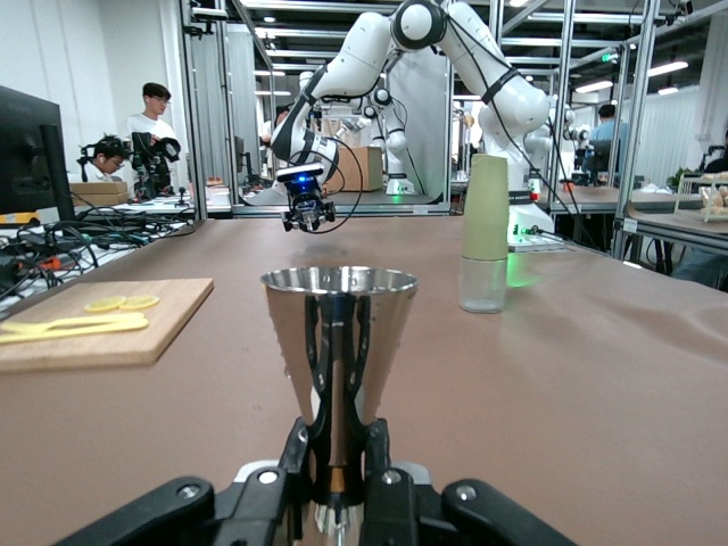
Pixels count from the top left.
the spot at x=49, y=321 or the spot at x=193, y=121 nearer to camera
The spot at x=49, y=321.
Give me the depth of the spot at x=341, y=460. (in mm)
124 mm.
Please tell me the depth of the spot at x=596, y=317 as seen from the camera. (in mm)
646 mm.
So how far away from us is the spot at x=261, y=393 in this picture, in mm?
444 mm.
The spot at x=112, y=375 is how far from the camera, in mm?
481 mm.
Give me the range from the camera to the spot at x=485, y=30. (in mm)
1022 mm.
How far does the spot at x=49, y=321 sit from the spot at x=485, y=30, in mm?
1044 mm.
